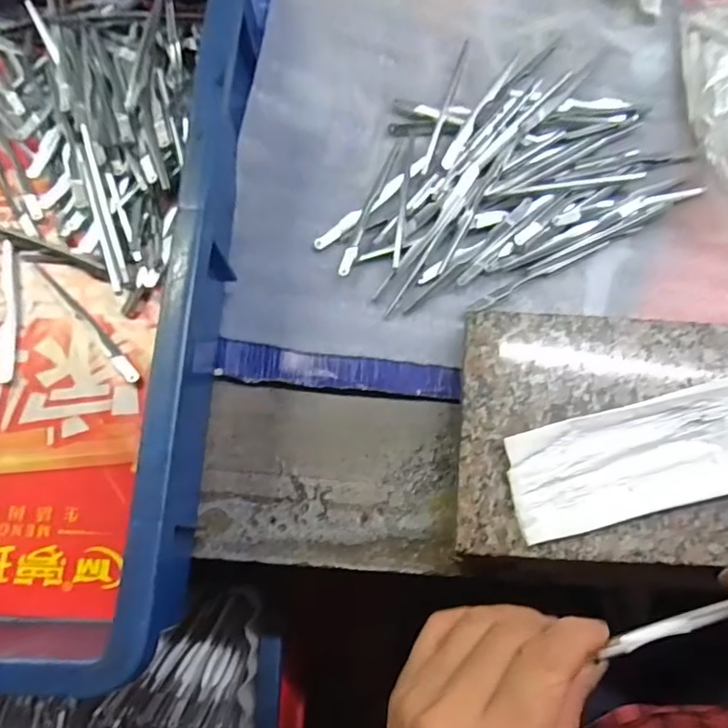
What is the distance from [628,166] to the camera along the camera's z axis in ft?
1.149

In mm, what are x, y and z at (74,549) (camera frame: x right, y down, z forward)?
(-155, 104, 299)

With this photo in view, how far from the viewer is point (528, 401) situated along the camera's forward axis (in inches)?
10.76

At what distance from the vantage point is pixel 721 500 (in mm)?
243

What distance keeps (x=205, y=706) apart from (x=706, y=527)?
0.350 metres

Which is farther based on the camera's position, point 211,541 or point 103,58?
point 103,58

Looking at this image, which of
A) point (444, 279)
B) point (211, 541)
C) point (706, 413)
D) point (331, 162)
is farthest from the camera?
point (331, 162)

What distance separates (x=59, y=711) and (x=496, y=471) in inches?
14.45

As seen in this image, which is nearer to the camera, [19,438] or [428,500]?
[428,500]

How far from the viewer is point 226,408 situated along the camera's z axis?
0.324 metres

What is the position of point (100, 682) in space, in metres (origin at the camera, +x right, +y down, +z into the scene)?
(-0.101, 0.125, 0.202)

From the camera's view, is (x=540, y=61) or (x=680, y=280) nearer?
(x=680, y=280)

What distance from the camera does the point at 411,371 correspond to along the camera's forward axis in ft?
1.046

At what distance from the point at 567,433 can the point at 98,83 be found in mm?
355

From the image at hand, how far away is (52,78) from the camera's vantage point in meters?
0.390

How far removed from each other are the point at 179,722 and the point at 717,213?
0.495 m

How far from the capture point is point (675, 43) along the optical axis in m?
0.385

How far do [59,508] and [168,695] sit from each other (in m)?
0.168

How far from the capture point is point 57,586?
292mm

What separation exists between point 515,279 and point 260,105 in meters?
0.194

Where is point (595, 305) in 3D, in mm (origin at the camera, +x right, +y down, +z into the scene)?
(145, -34, 320)

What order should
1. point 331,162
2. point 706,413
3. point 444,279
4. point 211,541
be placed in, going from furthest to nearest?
1. point 331,162
2. point 444,279
3. point 211,541
4. point 706,413

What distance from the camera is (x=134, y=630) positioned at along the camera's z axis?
210mm
